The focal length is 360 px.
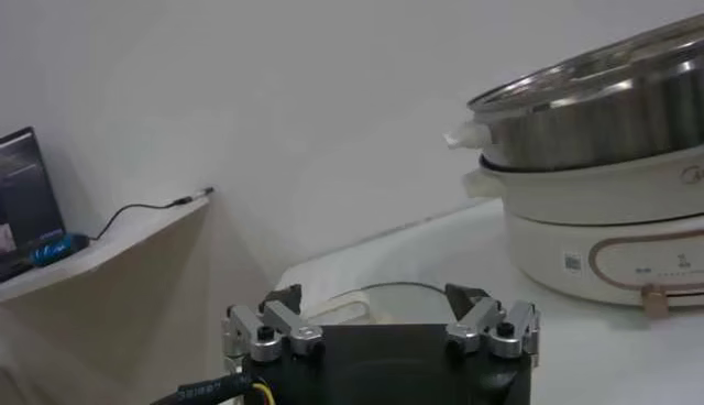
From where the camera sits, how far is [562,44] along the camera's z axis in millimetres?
638

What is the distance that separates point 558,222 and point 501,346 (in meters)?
0.244

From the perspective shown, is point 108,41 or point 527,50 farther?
point 108,41

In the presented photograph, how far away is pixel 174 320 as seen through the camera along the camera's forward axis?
88.3cm

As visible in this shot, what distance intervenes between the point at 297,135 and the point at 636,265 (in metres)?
0.588

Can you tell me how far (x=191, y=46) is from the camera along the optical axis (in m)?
0.702

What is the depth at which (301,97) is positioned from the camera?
0.709 meters

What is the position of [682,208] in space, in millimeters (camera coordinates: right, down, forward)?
(253, 2, 276)

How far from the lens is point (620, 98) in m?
0.267

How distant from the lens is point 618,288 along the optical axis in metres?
0.320

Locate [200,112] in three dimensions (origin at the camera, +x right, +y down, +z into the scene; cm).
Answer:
(-31.7, -19.0, 73.7)

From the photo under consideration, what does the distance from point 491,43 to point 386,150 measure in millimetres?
268

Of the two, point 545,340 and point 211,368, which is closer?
point 545,340

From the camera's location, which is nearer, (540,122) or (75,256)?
(540,122)

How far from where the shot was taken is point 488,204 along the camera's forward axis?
2.352 feet

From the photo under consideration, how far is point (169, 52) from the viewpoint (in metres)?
0.710

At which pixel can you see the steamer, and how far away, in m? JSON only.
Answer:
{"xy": [600, 122], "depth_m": 0.280}

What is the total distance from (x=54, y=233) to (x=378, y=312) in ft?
2.461
